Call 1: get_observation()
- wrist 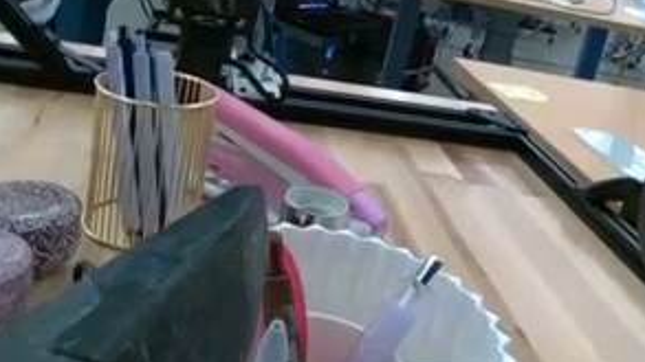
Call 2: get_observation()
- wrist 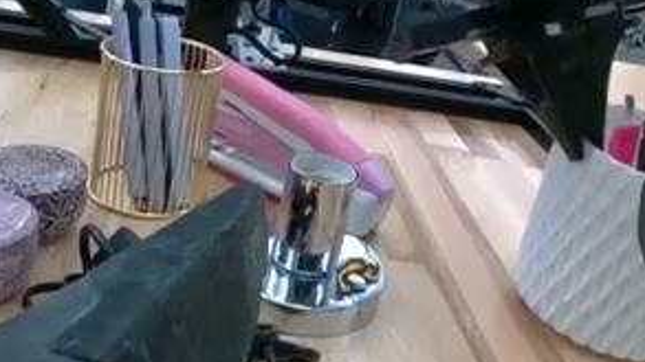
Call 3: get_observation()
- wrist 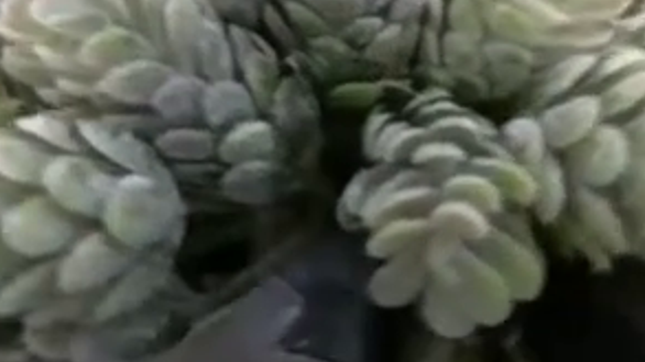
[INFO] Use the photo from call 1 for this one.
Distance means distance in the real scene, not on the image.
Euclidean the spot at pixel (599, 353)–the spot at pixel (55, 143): 0.447 m
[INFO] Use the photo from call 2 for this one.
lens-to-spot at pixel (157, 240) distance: 0.086 m
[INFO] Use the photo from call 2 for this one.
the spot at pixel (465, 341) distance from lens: 0.411 m
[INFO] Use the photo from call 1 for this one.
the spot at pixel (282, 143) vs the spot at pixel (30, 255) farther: The spot at pixel (282, 143)
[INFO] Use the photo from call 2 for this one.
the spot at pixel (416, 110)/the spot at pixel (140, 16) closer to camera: The spot at pixel (140, 16)
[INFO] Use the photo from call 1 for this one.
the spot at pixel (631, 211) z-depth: 0.653 m
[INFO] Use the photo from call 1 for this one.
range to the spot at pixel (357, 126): 0.769 m
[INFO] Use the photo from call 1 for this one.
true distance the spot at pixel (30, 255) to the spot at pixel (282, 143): 0.189 m
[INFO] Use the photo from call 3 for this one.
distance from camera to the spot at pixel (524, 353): 0.086 m
